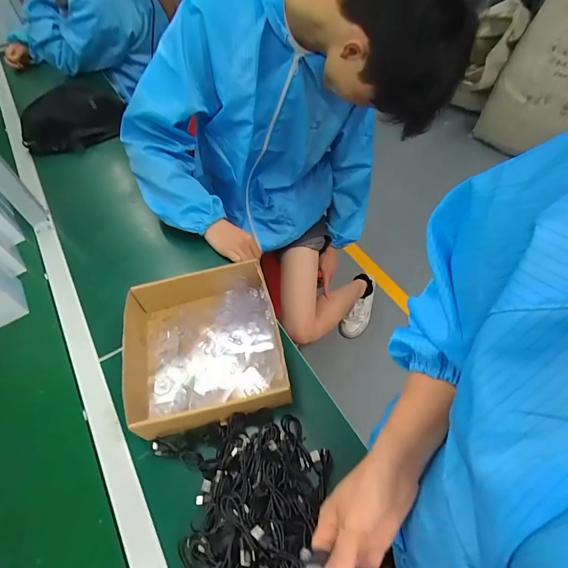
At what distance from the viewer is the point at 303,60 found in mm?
691

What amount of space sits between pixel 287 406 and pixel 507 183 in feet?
1.406

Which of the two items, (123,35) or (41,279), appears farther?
(123,35)

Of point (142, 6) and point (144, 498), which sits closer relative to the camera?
point (144, 498)

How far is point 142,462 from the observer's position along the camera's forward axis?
525 mm

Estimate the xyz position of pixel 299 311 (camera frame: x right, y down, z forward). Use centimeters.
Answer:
(4.6, 8.2, 107.2)

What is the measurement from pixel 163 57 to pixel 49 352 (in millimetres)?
564

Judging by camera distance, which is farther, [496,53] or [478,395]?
[496,53]

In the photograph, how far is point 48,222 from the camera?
2.618 feet

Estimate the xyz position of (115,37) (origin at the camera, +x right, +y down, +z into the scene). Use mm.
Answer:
(-499, -731, 1065)

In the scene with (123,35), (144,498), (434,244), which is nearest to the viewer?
(434,244)

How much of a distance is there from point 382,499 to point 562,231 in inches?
10.58

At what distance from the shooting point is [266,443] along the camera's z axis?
1.659 ft

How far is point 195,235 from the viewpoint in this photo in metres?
0.739

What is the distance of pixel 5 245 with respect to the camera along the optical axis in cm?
76.7

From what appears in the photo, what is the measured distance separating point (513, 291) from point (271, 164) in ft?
2.553

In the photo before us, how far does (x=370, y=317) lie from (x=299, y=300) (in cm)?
53.5

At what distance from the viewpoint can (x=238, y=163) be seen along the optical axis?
2.582 ft

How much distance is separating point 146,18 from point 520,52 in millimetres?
2203

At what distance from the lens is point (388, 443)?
0.334m

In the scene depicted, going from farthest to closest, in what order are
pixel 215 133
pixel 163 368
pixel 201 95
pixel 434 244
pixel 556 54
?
pixel 556 54 > pixel 215 133 > pixel 201 95 > pixel 163 368 > pixel 434 244

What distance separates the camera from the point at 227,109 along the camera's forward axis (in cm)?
70.1

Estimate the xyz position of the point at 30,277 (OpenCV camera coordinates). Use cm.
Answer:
(-52.2, -1.3, 74.0)
